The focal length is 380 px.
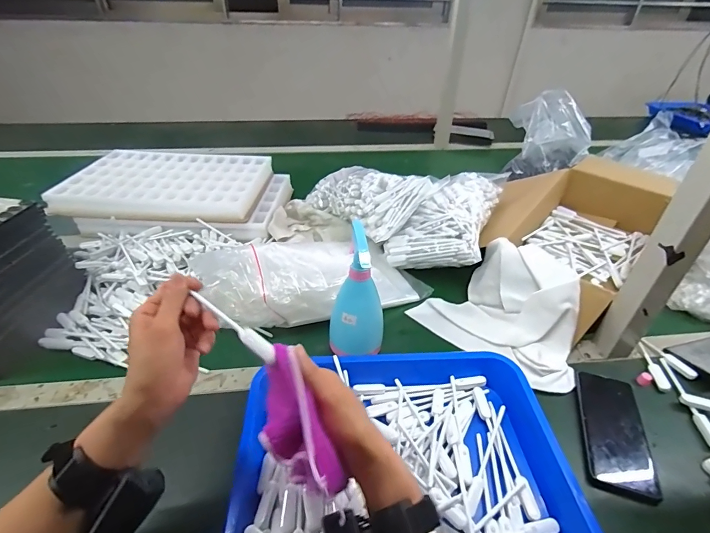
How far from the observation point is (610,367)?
22.55 inches

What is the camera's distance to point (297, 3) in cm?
185.1

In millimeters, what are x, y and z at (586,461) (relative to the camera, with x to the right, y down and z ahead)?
(286, 240, 466)

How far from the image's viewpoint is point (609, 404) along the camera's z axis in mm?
515

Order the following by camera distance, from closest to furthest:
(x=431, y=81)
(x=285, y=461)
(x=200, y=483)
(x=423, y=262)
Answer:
(x=285, y=461) < (x=200, y=483) < (x=423, y=262) < (x=431, y=81)

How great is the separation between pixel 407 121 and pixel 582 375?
108.8cm

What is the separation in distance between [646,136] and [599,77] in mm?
1539

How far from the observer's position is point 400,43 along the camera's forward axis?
6.575ft

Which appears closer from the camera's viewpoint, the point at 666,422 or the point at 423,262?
the point at 666,422

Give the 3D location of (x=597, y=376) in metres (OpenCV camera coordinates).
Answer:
(0.357, 0.162, 0.555)

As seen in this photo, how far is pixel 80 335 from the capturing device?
0.585 meters

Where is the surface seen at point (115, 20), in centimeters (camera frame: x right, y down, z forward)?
(-114.5, -117.7, 180.9)

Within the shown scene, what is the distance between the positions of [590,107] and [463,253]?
7.238ft

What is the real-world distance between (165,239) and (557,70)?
7.594ft

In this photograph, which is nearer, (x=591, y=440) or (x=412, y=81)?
(x=591, y=440)

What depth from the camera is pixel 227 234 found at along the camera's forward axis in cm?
78.7

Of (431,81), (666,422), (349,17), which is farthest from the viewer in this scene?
(431,81)

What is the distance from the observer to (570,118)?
848 millimetres

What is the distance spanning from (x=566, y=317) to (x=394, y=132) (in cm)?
98.7

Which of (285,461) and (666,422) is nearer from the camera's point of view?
(285,461)

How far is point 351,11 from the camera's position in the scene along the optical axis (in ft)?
6.176

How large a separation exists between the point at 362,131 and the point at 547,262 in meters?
0.959

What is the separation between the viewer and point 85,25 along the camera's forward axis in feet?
5.885
